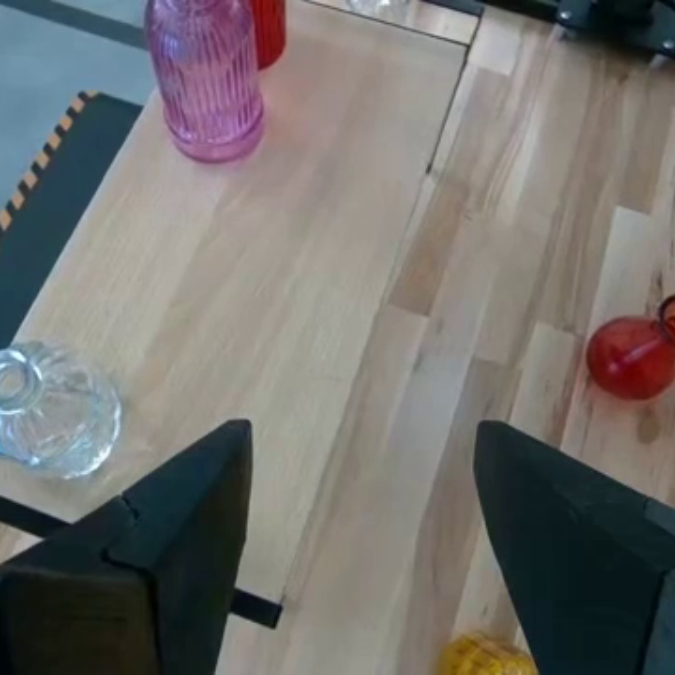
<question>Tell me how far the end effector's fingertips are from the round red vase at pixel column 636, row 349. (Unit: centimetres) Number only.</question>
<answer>41.4</answer>
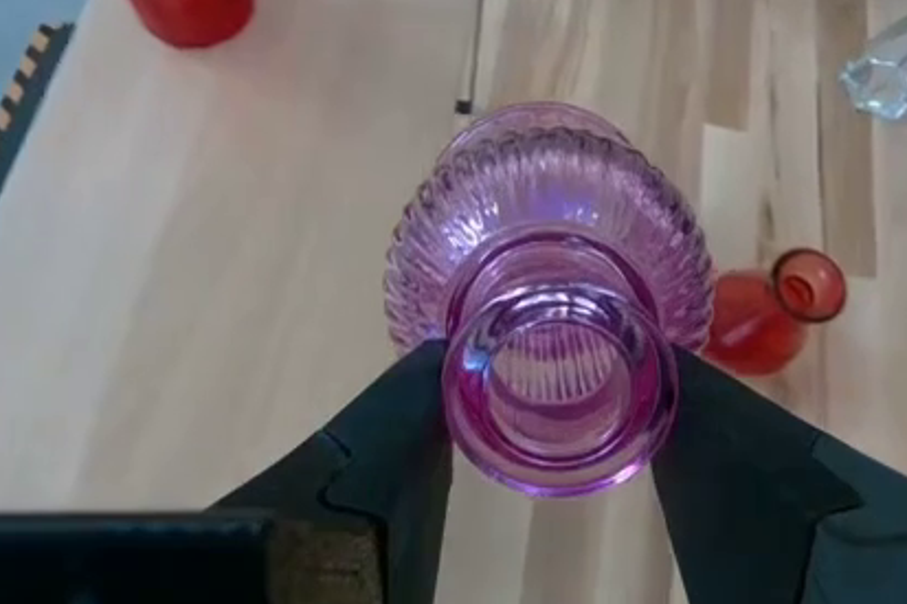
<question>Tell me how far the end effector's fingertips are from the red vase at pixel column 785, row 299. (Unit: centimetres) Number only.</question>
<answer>31.9</answer>
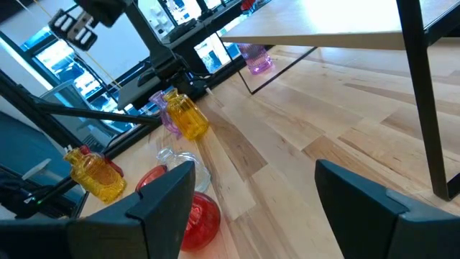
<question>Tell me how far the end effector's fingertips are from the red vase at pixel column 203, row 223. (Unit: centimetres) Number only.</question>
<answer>18.5</answer>
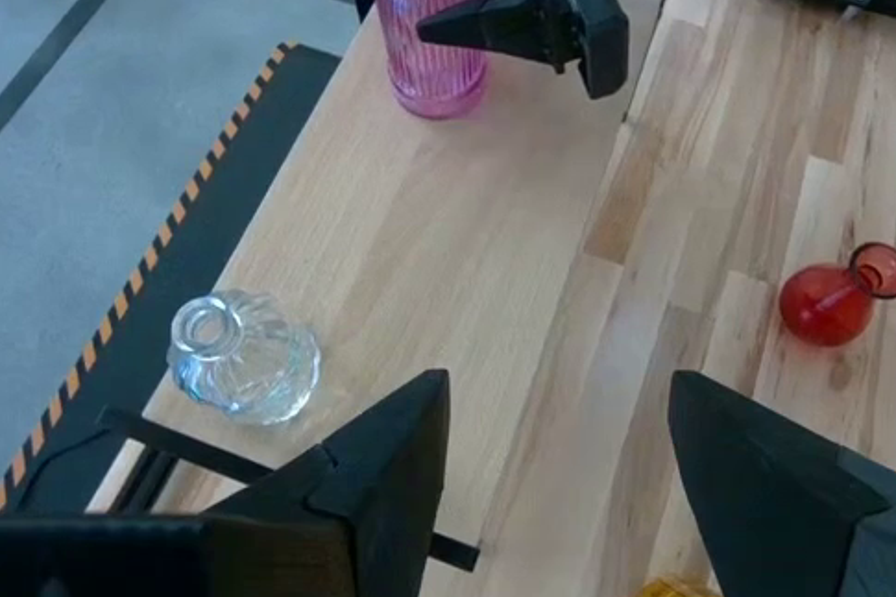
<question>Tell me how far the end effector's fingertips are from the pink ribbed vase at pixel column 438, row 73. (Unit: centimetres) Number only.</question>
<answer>30.4</answer>
